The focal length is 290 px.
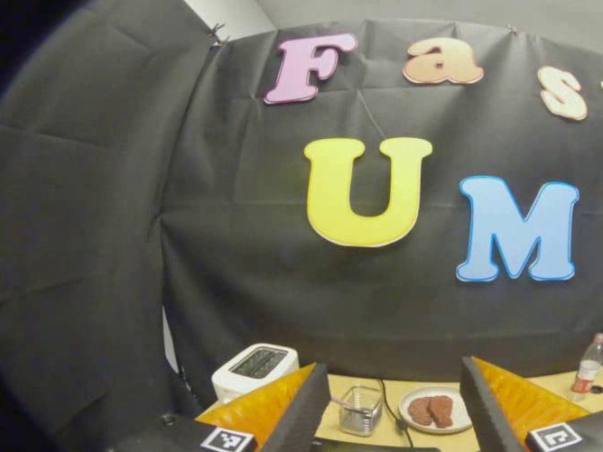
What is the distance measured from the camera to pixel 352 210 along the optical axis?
0.80 meters

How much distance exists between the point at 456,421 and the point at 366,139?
3.010 feet

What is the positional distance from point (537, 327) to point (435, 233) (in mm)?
475

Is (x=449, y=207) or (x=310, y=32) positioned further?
(x=310, y=32)

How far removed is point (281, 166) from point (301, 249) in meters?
0.29

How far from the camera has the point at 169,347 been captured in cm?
98.4

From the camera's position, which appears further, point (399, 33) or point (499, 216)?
point (399, 33)

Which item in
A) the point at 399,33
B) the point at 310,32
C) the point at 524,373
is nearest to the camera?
the point at 524,373

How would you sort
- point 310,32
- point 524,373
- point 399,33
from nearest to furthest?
point 524,373, point 399,33, point 310,32

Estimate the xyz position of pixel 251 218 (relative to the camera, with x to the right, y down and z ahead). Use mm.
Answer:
(-159, -26, 895)

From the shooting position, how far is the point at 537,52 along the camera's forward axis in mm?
609

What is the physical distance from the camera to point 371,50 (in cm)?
82.4

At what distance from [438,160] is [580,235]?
52.2 cm

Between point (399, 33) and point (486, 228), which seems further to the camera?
point (399, 33)

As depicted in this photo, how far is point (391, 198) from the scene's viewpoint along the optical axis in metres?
0.75

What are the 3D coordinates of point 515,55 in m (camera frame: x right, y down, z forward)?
(0.683, -0.733, 0.642)

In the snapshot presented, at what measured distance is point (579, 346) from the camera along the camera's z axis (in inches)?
20.26

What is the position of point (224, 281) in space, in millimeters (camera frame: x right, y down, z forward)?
(-265, 198, 925)

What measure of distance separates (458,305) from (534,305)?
24.6 centimetres

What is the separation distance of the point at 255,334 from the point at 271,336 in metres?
0.06

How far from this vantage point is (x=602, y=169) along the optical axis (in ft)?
1.69

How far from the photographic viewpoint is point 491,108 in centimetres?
66.8

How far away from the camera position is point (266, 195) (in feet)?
2.89
